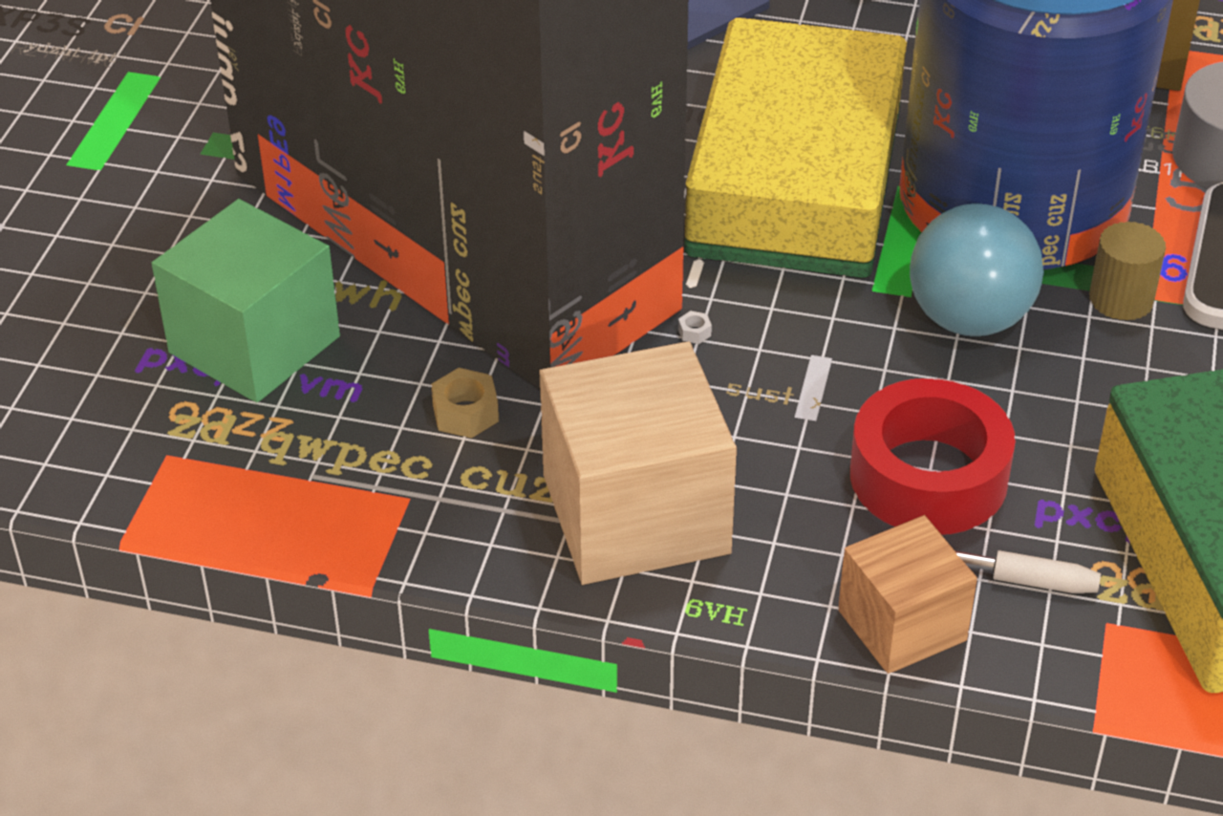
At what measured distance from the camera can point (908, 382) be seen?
27.96 inches

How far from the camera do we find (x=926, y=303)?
2.422 ft

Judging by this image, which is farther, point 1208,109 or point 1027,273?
point 1208,109

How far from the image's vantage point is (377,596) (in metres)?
0.68

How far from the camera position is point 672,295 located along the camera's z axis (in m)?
0.75

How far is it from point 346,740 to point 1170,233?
2.829ft

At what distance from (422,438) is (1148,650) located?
0.759 ft

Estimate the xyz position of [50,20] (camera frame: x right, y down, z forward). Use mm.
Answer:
(-217, -150, 884)

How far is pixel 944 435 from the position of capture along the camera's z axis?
716 millimetres

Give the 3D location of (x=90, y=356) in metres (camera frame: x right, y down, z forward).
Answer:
(-0.171, -0.017, 0.748)

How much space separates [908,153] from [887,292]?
0.05 metres

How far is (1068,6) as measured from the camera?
69.8 centimetres

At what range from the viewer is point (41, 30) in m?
0.88

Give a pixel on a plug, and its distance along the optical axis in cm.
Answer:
(1036, 571), 67.0 cm

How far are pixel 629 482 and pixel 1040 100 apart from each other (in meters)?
0.19

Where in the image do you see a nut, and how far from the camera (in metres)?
(695, 322), 0.756 metres

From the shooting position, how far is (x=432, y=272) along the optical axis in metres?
0.75

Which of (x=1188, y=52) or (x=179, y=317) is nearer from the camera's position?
(x=179, y=317)

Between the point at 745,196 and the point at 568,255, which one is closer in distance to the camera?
the point at 568,255
